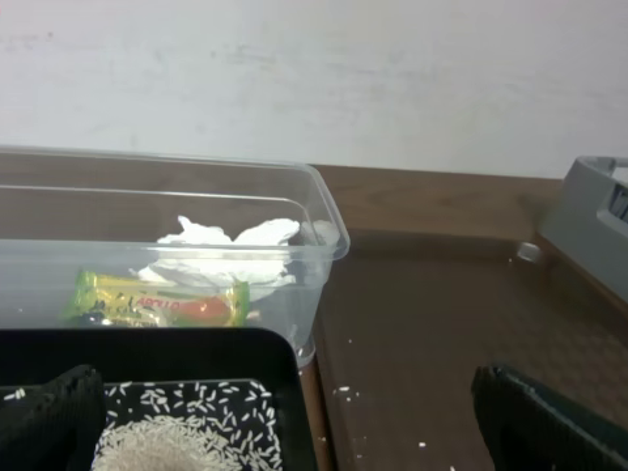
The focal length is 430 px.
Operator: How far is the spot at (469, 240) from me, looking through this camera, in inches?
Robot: That's 19 in.
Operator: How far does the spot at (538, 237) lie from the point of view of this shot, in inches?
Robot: Around 22 in.
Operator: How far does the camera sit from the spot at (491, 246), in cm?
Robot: Its depth is about 50 cm.
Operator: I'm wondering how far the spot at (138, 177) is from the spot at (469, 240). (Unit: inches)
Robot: They're about 14 in apart.
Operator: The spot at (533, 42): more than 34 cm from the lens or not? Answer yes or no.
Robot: Yes.
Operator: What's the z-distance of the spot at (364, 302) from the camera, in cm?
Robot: Estimated at 38 cm.
